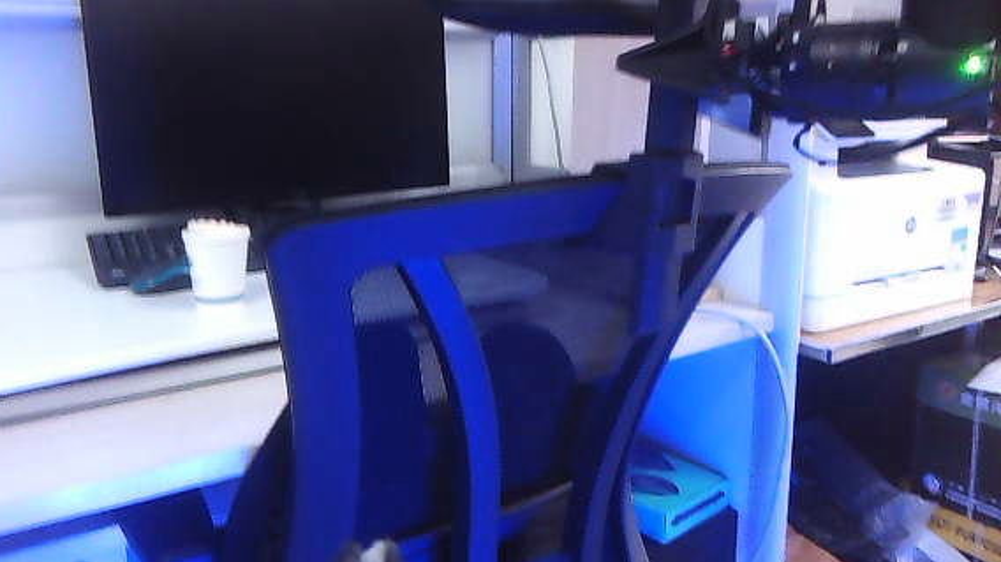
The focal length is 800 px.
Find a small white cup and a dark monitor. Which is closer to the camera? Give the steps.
Small white cup: at (217, 258), depth ≈ 93.2 cm
Dark monitor: at (263, 90), depth ≈ 121.4 cm
Comparison: 93.2 < 121.4
Closer to the camera: small white cup
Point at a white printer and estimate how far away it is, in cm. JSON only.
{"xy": [896, 238], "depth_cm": 127.2}
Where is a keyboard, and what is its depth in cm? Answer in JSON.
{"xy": [138, 251], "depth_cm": 111.0}
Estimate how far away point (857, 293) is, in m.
1.206
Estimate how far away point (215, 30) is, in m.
1.164
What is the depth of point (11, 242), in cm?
116.3
